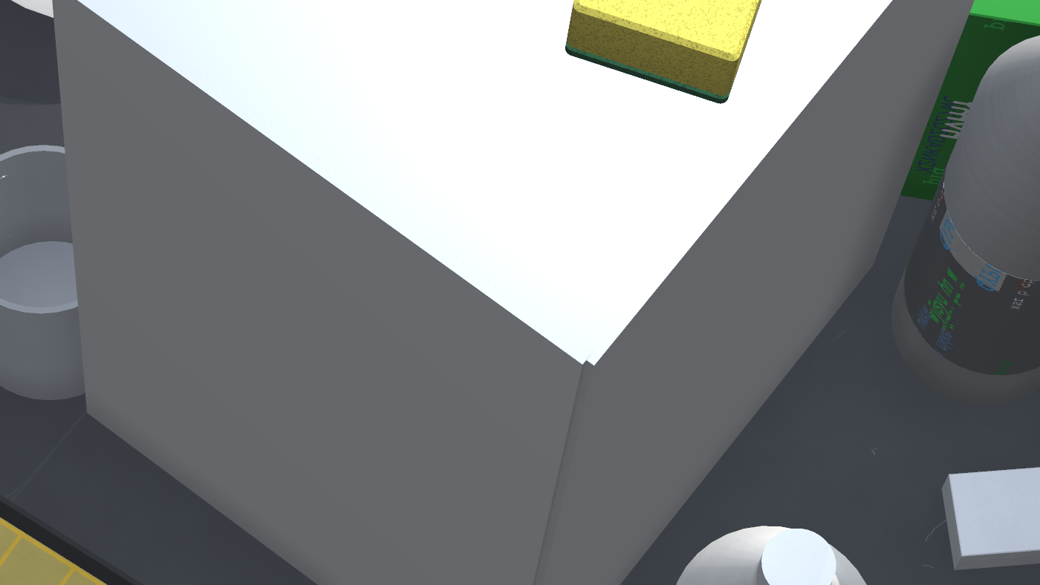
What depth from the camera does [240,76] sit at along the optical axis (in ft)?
4.895

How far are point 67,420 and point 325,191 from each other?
1.516 ft

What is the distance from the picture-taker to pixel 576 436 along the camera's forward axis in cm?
152.4

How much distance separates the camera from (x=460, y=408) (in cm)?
157.5

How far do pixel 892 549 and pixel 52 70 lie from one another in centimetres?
48.1

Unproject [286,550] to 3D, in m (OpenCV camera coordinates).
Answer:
(-0.111, 0.122, 1.880)

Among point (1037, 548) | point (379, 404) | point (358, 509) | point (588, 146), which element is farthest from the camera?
point (1037, 548)

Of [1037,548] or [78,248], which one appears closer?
[78,248]

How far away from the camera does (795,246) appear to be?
1706mm

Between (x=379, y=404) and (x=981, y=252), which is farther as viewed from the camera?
(x=981, y=252)

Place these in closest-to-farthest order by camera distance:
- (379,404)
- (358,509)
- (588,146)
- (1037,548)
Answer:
(588,146)
(379,404)
(358,509)
(1037,548)

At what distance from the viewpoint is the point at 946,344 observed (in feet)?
6.243

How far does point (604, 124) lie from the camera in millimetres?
1495

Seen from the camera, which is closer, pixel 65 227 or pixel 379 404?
pixel 379 404

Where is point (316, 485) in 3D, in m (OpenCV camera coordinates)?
(-0.091, 0.086, 1.772)

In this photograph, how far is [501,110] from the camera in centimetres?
149.4

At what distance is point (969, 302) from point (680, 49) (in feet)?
1.378

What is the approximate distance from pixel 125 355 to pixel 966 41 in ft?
1.355

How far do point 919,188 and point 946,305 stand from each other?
0.123m

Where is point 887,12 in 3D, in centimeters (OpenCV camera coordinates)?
(14.2, -10.8, 153.2)

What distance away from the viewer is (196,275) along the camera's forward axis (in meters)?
1.656

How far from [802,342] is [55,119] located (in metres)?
0.388

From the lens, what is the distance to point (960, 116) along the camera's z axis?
6.239ft
